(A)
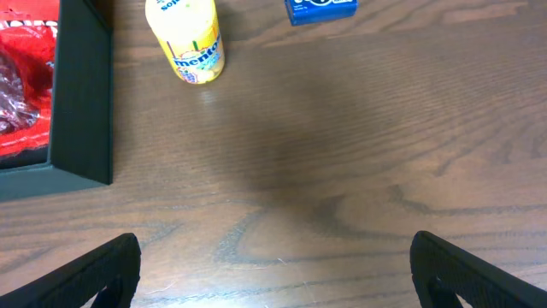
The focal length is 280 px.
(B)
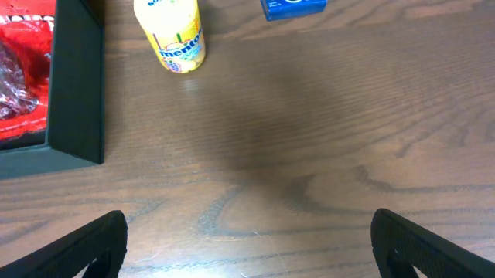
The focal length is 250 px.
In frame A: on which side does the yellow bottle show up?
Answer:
left
